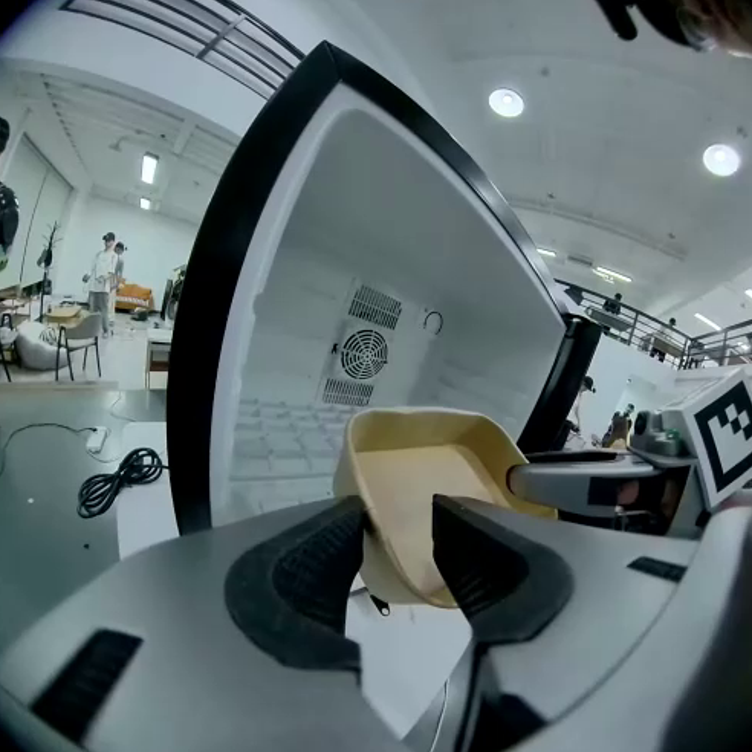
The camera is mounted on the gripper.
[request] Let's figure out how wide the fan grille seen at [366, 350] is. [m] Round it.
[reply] ~0.08 m
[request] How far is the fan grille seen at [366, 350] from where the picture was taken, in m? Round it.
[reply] ~0.35 m
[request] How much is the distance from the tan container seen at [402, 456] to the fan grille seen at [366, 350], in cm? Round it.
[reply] ~22 cm
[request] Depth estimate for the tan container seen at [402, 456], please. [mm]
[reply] ~164 mm
